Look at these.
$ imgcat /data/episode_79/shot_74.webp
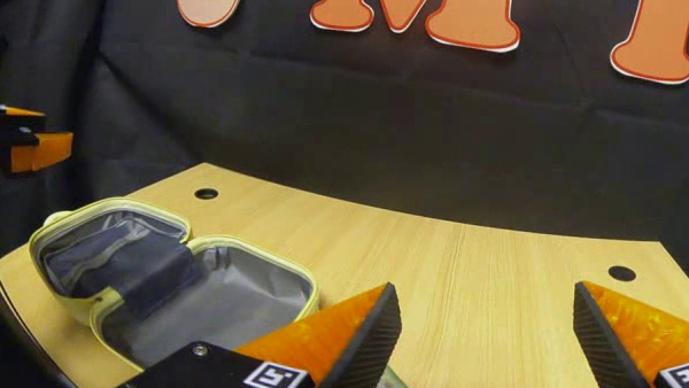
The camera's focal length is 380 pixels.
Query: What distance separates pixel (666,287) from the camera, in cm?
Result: 43.6
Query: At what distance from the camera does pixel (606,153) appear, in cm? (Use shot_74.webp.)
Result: 50.2
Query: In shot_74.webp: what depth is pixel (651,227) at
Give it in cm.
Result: 53.9
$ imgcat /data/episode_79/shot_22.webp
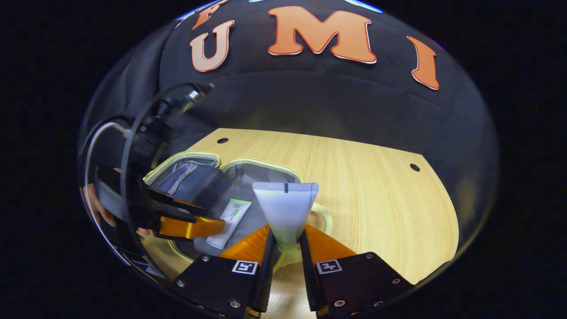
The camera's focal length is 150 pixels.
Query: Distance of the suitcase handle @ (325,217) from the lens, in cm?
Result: 22.8
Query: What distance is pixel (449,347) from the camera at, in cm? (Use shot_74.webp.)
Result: 41.7
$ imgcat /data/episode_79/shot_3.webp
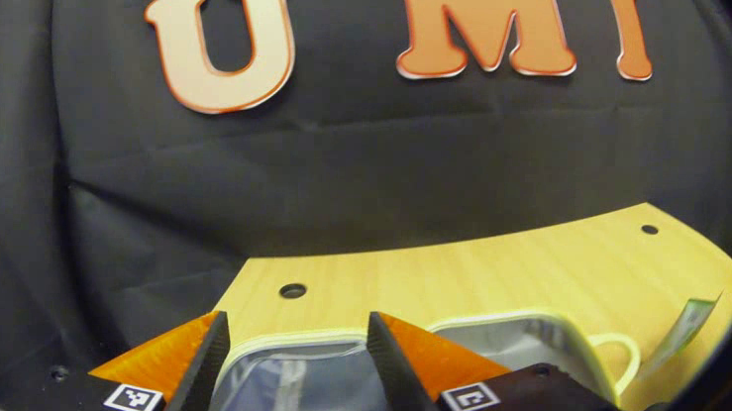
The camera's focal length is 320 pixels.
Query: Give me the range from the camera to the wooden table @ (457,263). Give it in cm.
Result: 66.4
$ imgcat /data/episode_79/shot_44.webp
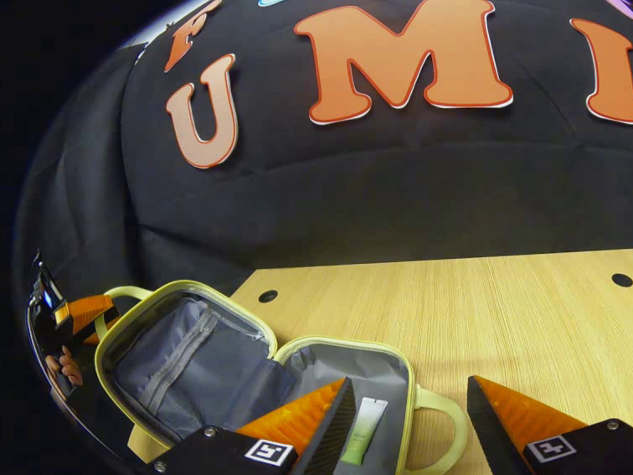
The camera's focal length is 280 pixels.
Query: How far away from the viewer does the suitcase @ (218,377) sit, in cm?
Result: 38.0
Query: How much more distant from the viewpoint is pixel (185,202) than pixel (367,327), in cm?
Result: 26.8
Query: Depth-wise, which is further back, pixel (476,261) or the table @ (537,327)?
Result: pixel (476,261)
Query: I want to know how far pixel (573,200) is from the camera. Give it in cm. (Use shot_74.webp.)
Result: 57.7
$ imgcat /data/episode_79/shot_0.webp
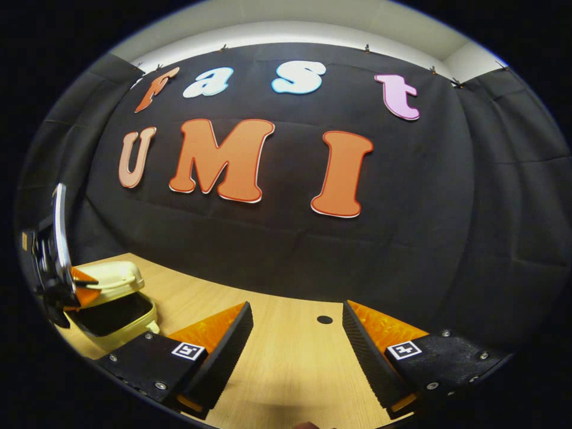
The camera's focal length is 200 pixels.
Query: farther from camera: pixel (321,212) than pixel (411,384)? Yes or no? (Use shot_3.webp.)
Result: yes
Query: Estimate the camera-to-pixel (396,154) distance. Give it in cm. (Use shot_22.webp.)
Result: 49.1
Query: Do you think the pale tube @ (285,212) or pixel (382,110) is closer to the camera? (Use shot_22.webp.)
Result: pale tube @ (285,212)
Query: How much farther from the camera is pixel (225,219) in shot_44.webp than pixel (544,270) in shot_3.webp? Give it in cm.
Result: 11.9
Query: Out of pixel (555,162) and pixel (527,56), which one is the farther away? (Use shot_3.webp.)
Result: pixel (555,162)
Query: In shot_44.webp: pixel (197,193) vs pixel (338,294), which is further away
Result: pixel (197,193)
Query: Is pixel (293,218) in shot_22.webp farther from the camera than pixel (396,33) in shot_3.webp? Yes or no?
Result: no
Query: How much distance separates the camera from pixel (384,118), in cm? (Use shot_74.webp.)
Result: 63.2
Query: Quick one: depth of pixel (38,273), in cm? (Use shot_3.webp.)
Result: 40.9
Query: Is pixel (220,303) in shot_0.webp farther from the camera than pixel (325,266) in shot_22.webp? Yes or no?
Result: yes
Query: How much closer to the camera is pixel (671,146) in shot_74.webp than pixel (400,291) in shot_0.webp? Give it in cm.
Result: 15.0
